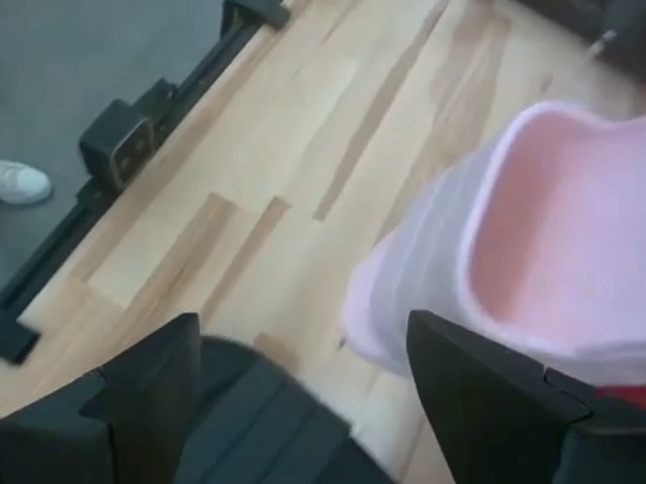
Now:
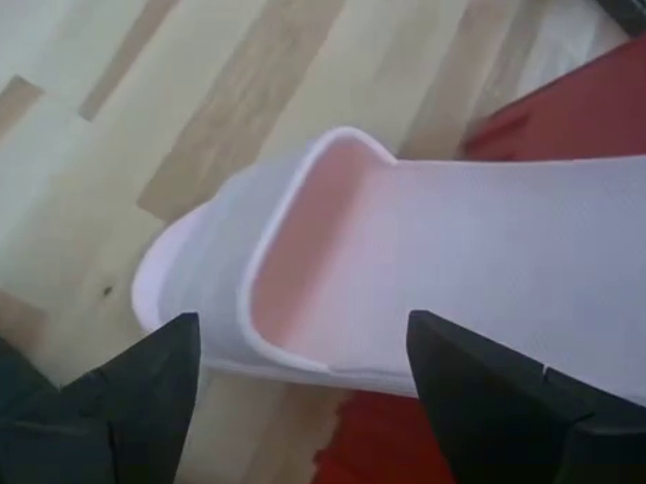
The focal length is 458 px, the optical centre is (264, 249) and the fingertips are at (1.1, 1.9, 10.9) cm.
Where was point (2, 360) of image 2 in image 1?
[289, 386]
